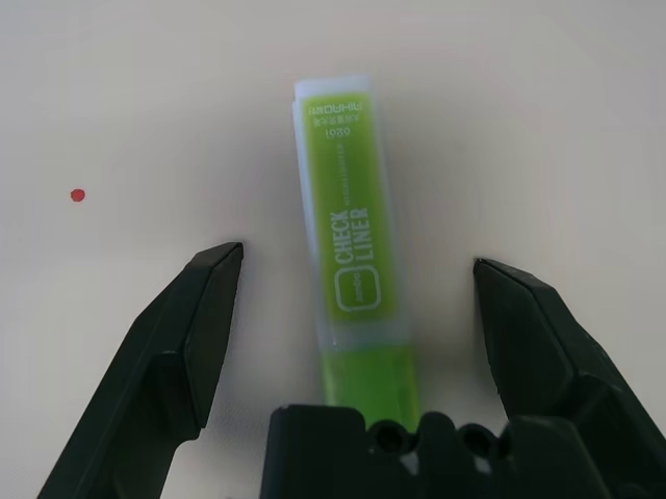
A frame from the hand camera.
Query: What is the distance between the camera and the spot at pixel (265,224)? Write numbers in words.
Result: one hundred twenty-two millimetres
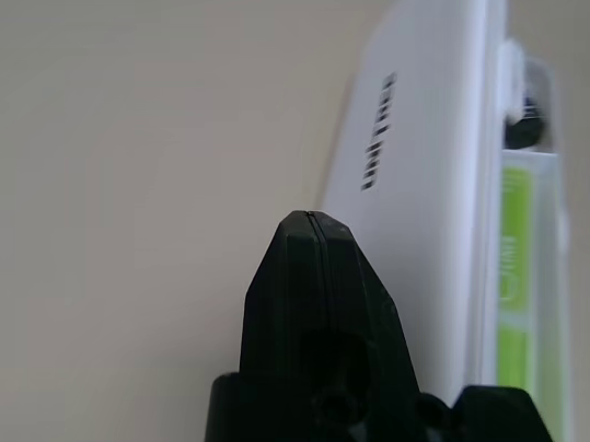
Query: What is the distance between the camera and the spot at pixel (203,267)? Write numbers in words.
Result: one hundred ninety-eight millimetres
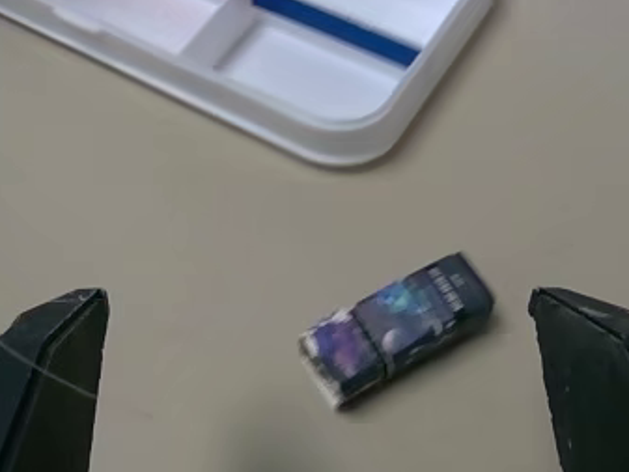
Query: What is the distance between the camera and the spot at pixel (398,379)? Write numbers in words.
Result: one hundred seventy-two millimetres
